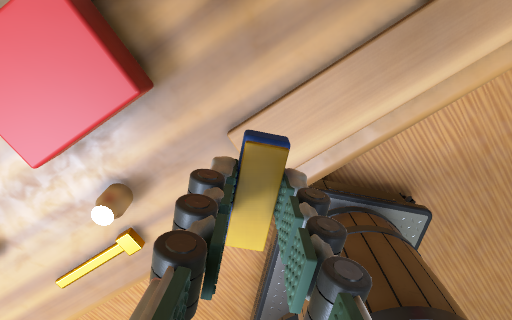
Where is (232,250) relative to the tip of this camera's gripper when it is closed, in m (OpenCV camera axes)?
(-0.093, 0.338, 1.120)

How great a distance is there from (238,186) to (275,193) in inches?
0.70

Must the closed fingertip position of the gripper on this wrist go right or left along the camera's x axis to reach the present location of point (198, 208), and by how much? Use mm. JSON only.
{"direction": "left", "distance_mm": 19}

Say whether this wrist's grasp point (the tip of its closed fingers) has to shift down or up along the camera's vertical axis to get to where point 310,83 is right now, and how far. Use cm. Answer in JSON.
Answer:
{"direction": "up", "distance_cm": 9.0}

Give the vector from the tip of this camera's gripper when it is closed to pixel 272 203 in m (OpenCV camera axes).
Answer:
(0.008, 0.002, 0.005)

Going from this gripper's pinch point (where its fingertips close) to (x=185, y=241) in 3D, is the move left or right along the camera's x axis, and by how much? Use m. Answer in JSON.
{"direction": "left", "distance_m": 0.020}

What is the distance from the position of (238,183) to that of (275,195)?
0.02 metres

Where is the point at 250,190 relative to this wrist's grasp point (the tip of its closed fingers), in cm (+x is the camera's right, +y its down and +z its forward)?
(-0.3, -0.4, 0.2)

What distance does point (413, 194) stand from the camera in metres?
1.19

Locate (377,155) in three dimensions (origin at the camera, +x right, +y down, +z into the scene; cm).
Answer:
(42.6, -1.6, 113.0)

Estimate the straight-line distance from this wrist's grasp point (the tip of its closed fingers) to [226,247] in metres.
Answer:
1.17

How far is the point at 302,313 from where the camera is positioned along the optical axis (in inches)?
31.53

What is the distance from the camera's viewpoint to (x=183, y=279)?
0.259ft

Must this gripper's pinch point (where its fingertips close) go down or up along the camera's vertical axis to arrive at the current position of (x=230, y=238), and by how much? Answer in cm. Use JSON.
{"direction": "down", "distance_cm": 2.0}

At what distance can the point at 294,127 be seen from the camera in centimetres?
31.6

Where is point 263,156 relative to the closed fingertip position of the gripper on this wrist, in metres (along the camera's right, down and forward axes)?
(0.003, -0.020, -0.004)

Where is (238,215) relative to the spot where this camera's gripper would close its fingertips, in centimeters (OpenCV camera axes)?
(-0.9, 0.8, 0.7)

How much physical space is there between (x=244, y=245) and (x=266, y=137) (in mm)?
56

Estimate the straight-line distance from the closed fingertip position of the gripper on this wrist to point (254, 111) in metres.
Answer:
0.19

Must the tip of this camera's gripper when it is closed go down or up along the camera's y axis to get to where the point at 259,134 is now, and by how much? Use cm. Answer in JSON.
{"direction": "up", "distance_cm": 3.0}
